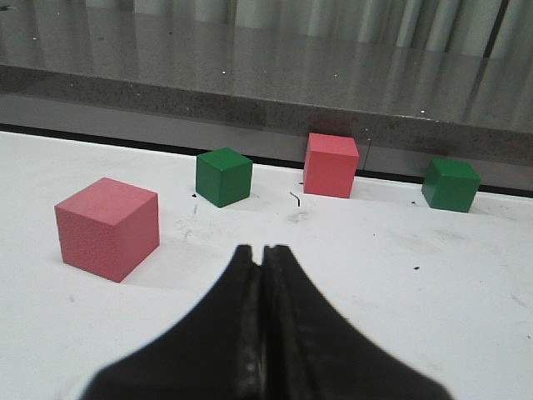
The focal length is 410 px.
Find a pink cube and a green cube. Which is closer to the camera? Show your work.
Pink cube: at (107, 227), depth ≈ 32.6 cm
Green cube: at (222, 175), depth ≈ 45.4 cm
Compare the depths: 32.6 < 45.4
Closer to the camera: pink cube
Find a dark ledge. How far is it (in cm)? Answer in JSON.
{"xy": [267, 100], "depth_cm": 54.6}
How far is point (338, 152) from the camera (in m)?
0.502
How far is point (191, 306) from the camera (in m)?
0.336
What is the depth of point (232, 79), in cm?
61.3
